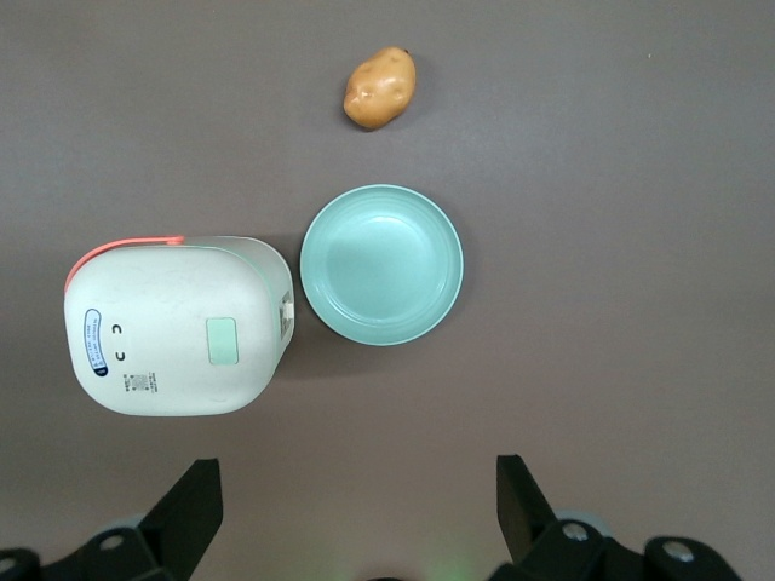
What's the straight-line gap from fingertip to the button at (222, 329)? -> ~0.296 meters
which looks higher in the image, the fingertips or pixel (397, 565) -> the fingertips
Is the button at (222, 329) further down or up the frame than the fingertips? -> up
